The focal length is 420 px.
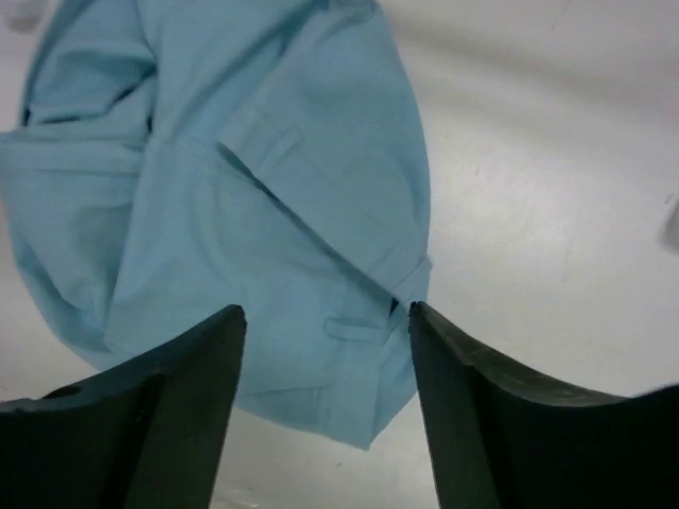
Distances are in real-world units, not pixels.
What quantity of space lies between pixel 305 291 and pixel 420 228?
0.112 m

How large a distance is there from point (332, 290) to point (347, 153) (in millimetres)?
120

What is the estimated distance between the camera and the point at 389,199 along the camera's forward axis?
1.176 ft

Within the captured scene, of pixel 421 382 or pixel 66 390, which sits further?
pixel 421 382

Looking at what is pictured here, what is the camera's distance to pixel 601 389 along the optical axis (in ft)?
1.202

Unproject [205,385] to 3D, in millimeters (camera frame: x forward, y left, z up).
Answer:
(107, 35, -33)

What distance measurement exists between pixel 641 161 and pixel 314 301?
31.5 centimetres

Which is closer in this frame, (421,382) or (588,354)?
(421,382)

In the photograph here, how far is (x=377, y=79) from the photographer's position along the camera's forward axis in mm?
352

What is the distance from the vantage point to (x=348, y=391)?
0.359m

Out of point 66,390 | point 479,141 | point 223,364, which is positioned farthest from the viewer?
point 479,141

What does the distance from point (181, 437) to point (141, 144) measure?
0.320 m

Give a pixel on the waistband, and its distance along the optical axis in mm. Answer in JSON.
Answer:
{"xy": [327, 318], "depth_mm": 366}

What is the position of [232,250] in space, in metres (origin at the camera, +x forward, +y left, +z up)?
(0.355, 0.092, 0.006)

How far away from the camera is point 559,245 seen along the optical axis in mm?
373

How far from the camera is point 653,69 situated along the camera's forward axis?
37.0 centimetres

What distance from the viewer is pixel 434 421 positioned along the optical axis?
114mm

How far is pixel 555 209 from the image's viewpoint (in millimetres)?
374
